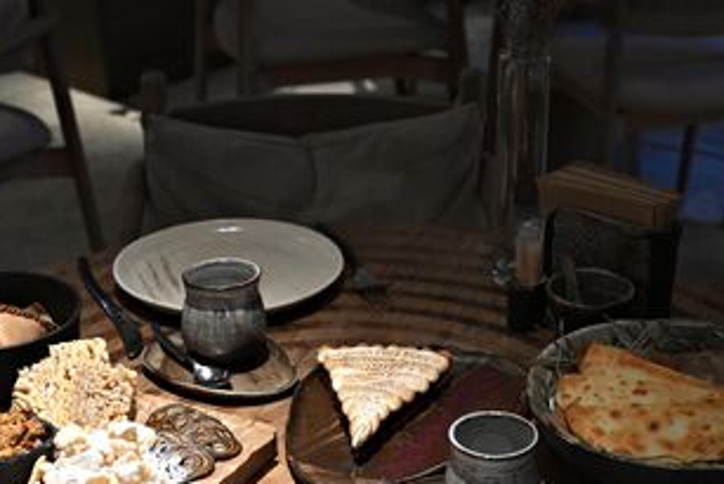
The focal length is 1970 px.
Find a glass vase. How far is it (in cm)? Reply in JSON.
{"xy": [520, 147], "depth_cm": 219.5}
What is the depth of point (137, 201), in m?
2.476
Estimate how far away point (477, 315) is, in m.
2.079
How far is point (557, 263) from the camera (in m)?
2.022
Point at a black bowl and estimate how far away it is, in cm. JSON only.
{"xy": [666, 471], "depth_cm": 170.7}
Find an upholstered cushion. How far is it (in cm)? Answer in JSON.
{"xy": [317, 171], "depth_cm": 246.6}
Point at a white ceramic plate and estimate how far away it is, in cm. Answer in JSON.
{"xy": [229, 239], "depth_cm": 221.5}
